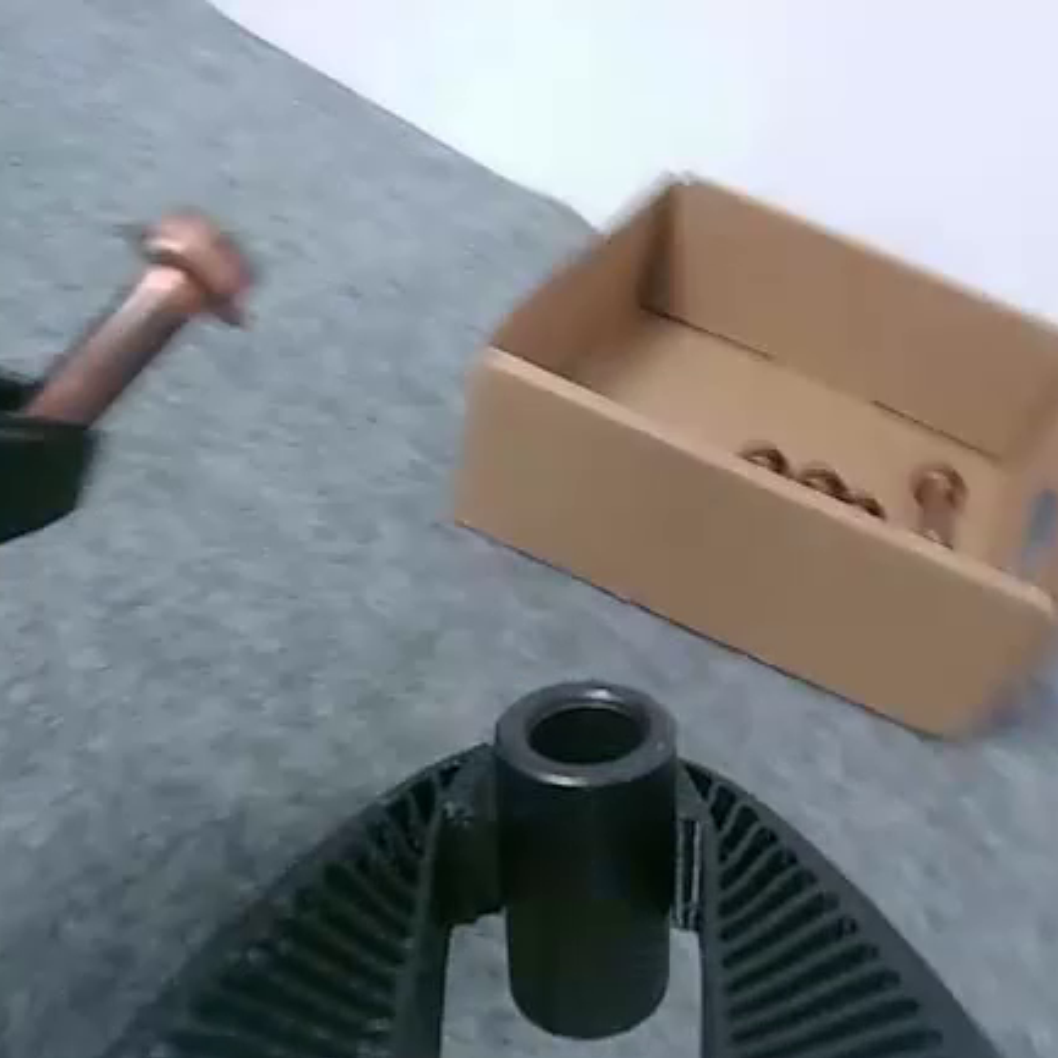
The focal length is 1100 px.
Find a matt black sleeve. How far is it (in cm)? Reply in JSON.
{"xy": [587, 856], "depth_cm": 11.7}
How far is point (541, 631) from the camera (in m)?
0.347
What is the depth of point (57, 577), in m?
0.312
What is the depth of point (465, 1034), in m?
0.254
